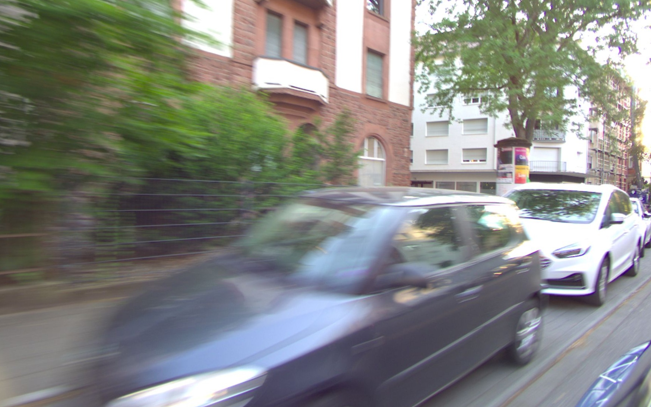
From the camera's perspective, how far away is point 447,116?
36610 millimetres

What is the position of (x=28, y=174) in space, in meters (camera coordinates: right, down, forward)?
(-3.03, -0.28, 3.68)

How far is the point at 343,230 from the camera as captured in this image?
3674 millimetres

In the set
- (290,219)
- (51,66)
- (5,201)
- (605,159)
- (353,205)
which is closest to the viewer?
(353,205)

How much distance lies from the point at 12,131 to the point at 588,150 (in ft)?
148

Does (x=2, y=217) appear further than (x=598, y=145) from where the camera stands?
No

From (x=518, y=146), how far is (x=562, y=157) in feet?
65.9

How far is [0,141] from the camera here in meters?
4.45

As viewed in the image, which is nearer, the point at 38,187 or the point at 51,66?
the point at 51,66

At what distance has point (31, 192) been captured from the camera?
4059 millimetres

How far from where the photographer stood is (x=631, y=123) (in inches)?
1856

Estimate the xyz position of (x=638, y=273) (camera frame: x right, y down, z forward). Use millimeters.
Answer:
(5862, 1257, 7150)

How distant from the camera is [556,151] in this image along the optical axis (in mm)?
34016

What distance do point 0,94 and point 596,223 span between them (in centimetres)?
718

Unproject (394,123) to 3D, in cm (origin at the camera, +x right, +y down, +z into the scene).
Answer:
(323, -364, 1748)

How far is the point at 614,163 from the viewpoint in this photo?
41112mm

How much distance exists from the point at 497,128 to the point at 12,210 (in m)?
36.6

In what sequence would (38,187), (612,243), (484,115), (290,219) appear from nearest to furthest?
1. (290,219)
2. (38,187)
3. (612,243)
4. (484,115)

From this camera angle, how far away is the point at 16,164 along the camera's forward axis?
3837 mm

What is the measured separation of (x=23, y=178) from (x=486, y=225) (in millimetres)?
4409

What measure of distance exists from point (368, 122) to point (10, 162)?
45.5 ft

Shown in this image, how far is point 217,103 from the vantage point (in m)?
7.09

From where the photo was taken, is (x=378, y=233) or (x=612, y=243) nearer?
(x=378, y=233)
